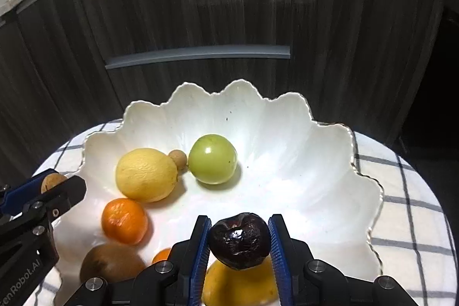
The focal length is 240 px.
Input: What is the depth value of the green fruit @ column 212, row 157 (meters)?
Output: Approximately 0.216m.
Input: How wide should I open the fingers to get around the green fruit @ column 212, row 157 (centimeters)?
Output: Somewhere near 4.6cm.
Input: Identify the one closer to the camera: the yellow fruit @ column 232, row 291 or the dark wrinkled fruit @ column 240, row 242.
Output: That's the dark wrinkled fruit.
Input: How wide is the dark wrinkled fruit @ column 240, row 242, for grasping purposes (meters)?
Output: 0.028m, roughly.
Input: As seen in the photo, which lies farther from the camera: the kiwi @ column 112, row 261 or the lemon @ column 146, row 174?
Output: My answer is the lemon.
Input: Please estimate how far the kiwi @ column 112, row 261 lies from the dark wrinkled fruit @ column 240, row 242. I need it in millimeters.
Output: Straight line: 97mm.
